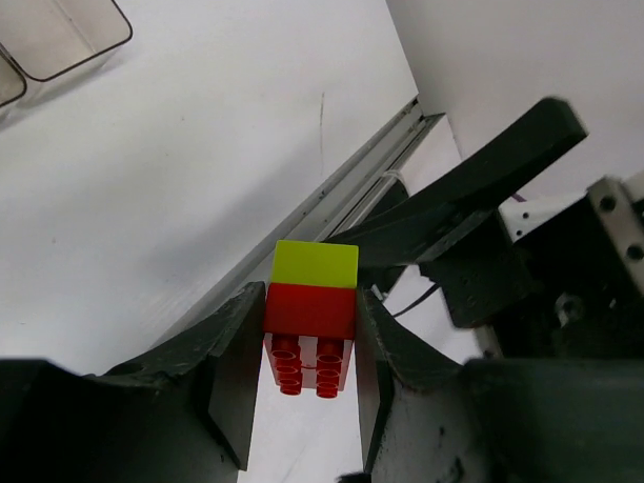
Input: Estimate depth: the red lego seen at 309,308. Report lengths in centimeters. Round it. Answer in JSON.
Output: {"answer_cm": 14}
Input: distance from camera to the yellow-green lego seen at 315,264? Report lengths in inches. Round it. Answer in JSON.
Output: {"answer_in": 6}
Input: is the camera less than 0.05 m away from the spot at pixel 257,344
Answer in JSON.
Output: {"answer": false}
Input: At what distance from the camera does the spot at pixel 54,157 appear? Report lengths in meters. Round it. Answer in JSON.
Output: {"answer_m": 0.29}
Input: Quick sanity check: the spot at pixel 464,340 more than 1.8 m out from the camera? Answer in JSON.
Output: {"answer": false}
